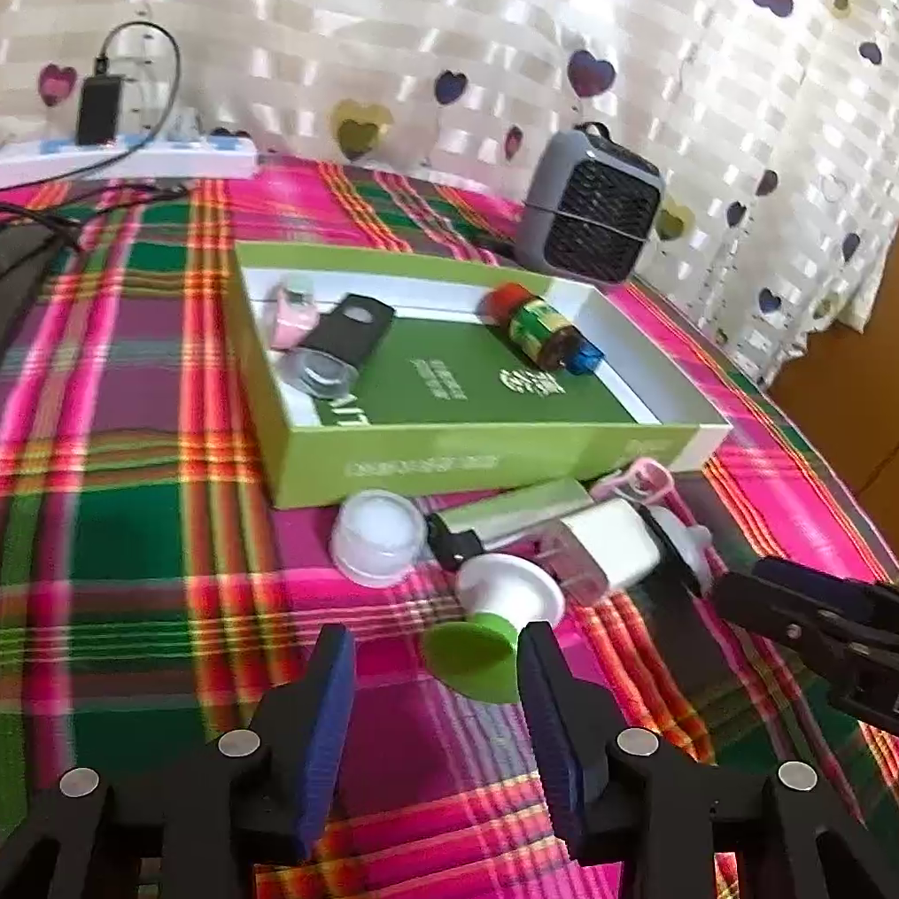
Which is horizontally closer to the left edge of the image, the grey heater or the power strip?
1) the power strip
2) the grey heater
1
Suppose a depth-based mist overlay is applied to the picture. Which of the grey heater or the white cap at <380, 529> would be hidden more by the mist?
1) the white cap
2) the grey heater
2
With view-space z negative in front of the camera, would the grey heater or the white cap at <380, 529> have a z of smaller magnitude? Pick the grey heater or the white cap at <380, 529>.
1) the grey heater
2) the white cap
2
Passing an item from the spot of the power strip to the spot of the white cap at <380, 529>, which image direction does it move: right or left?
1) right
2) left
1
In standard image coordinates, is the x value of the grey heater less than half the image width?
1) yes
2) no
2
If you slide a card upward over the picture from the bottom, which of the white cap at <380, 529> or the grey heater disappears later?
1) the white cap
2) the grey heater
2
